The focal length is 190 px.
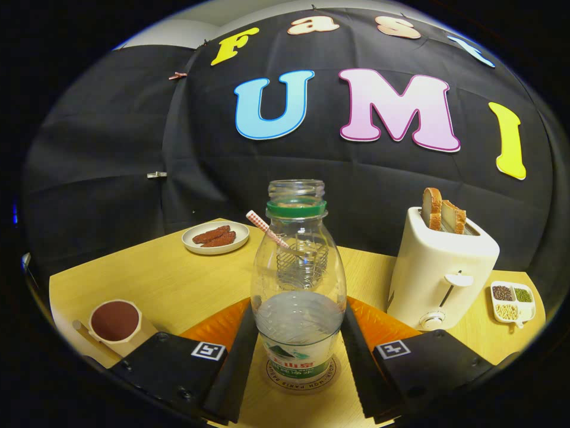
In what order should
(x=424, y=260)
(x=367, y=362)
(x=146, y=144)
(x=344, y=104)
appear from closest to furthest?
(x=367, y=362) → (x=424, y=260) → (x=344, y=104) → (x=146, y=144)

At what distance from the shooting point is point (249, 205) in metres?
0.733

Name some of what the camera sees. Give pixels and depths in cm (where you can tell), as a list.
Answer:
- orange mat (385, 324): 8.7 cm
- uncapped bottle (299, 279): 9.4 cm
- round coaster (301, 387)

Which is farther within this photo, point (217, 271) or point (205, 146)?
point (205, 146)

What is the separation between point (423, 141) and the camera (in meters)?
0.373

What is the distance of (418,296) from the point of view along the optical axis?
169mm

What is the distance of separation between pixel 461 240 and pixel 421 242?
2.07 inches

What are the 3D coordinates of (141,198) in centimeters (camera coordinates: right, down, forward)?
(-77.2, -10.5, 82.8)

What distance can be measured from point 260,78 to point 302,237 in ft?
2.578

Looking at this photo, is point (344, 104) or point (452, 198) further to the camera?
point (344, 104)

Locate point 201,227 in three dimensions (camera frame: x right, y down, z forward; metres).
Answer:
(-0.288, 0.050, 0.626)

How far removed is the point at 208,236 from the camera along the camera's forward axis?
1.824ft

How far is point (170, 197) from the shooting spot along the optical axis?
0.923 meters

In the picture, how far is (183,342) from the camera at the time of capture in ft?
0.214

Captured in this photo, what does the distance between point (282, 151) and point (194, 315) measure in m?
0.558

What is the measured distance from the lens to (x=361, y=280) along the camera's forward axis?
0.344 meters

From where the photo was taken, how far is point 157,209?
90.8 cm

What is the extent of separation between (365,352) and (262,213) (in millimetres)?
660
